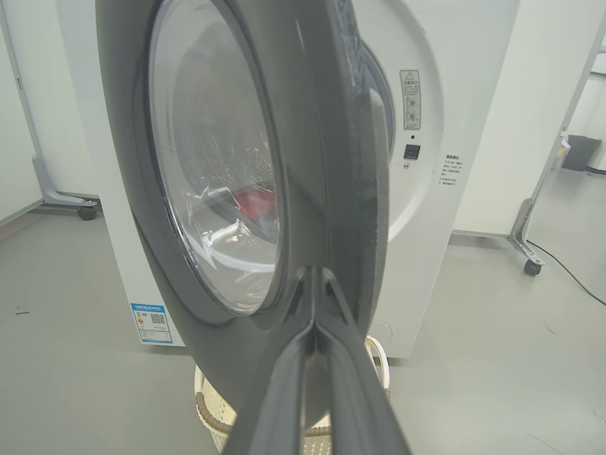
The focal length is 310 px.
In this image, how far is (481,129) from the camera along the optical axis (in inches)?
17.14

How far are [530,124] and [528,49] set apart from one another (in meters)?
0.23

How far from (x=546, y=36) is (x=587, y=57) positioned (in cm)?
15.5

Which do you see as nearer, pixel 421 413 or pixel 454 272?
pixel 421 413

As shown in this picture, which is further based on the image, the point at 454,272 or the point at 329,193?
the point at 454,272

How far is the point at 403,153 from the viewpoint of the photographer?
47.3cm

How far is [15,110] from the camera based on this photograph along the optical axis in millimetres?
974

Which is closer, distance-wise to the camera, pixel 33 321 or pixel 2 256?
pixel 33 321

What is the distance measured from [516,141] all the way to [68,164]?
1569 mm

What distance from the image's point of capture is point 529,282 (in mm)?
1012

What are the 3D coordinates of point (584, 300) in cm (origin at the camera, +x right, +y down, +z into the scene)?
(91.3, 23.6, 94.1)

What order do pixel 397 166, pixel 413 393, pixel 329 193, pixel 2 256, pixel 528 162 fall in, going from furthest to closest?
1. pixel 528 162
2. pixel 2 256
3. pixel 413 393
4. pixel 397 166
5. pixel 329 193

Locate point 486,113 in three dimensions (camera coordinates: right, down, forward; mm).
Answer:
(256, -159, 426)

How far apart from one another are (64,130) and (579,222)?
7.836 feet

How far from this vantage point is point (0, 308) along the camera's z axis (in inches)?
28.28

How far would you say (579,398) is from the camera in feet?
1.97

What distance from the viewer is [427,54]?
0.41m

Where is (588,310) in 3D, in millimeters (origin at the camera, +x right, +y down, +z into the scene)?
(885, 256, 894)

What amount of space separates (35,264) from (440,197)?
109.6cm

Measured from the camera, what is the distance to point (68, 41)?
40.7 cm

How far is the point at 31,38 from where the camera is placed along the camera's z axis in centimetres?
92.4

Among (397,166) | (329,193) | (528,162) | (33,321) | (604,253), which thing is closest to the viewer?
(329,193)

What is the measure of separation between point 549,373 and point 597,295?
1.753 ft
